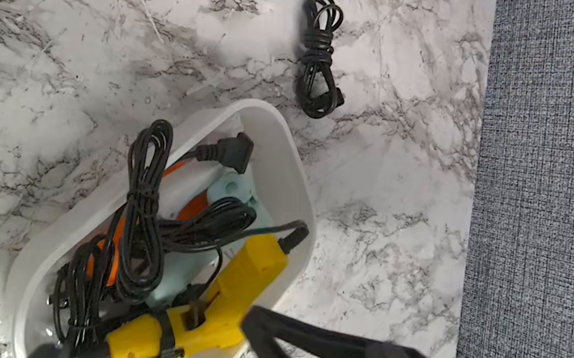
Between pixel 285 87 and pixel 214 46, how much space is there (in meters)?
0.10

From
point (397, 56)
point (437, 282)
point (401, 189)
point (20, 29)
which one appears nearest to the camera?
point (20, 29)

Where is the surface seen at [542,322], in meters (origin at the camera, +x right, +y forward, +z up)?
(0.381, 0.826, -0.197)

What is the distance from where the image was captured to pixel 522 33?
0.83 metres

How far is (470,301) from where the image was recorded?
88.4 centimetres

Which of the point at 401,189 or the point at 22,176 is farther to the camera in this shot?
the point at 401,189

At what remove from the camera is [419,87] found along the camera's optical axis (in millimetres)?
668

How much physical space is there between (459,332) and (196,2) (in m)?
0.74

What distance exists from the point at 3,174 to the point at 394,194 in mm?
496

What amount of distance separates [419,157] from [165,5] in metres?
0.46

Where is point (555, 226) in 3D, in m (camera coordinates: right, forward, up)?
(0.405, 0.813, -0.060)

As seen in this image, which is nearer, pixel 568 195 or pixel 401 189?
pixel 401 189

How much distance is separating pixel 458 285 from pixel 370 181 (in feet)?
1.08

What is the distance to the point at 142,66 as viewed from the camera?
0.34m

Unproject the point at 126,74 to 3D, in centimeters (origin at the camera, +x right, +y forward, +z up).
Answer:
(-12.2, 32.8, 7.4)

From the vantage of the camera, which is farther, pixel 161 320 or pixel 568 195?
pixel 568 195

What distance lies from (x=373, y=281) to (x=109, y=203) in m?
0.44

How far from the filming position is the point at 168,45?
352mm

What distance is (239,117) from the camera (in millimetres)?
366

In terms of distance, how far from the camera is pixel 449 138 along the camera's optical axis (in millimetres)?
761

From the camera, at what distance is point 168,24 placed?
0.35 meters

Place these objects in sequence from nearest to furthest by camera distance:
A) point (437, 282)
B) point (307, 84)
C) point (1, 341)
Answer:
1. point (1, 341)
2. point (307, 84)
3. point (437, 282)

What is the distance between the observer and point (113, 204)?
272mm
